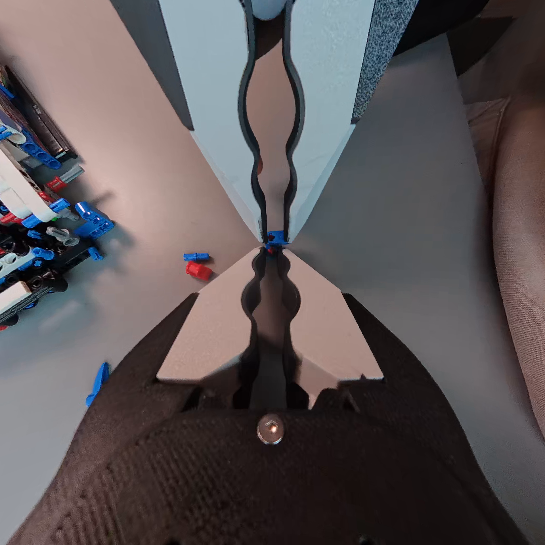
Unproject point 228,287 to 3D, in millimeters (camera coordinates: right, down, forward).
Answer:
(-19, 7, 99)

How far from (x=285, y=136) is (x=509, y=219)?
15.9 centimetres

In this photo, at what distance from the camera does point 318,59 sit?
0.247 feet

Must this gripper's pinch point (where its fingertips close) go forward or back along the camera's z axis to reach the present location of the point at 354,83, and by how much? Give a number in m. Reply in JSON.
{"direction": "back", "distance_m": 0.073}

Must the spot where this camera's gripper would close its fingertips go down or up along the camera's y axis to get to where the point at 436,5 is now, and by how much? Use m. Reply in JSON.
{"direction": "up", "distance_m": 0.197}

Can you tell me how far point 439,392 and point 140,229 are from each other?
178 mm

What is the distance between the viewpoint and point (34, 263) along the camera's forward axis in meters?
0.132

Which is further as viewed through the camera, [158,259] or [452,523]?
[158,259]

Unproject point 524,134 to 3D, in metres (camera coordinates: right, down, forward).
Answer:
(0.170, -0.093, 0.154)

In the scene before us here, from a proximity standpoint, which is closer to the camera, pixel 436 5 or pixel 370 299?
pixel 370 299

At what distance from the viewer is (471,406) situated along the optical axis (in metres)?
0.136

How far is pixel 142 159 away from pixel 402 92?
8.32 inches

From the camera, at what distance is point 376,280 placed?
0.152 meters

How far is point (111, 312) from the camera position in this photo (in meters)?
0.146

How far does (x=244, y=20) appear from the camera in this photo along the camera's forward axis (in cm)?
6.9

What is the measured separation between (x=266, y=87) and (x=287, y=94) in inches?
0.73

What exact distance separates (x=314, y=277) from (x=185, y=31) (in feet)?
0.315

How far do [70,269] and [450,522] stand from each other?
7.98 inches

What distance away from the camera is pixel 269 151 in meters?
0.172

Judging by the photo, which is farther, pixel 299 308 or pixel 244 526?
pixel 299 308

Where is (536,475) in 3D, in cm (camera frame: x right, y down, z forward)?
(14.9, 11.4, 12.9)

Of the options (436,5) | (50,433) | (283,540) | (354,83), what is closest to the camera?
(283,540)

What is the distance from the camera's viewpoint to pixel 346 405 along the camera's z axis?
2.40 inches

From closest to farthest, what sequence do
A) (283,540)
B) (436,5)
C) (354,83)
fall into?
(283,540), (354,83), (436,5)

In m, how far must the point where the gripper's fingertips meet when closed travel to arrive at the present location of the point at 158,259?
0.077

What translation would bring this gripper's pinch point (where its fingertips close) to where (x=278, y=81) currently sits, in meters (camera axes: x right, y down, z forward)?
(0.005, -0.141, 0.033)

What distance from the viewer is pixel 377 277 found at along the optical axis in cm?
15.3
